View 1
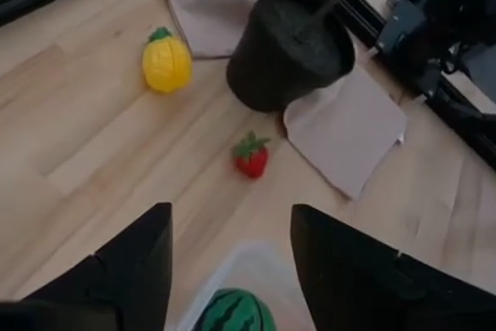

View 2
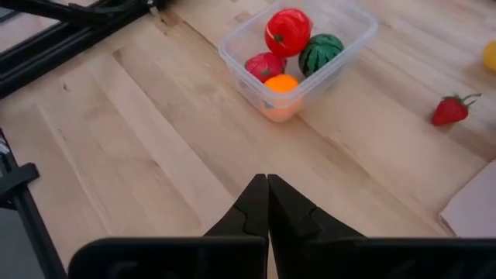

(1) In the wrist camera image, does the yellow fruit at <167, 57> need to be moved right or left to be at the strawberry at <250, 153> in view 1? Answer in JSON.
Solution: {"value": "right"}
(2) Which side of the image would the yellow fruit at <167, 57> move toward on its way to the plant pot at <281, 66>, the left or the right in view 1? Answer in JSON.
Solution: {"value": "right"}
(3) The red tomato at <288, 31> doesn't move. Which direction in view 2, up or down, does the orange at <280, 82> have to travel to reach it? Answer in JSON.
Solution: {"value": "up"}
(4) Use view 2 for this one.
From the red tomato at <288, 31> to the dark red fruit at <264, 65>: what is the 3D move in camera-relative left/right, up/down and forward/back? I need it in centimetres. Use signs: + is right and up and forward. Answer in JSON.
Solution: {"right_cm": -3, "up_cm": -4, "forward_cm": 2}
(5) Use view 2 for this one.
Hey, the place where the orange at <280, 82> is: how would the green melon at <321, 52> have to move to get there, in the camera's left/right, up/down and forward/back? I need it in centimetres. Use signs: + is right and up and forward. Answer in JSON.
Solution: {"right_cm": -5, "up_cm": -4, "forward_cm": -1}
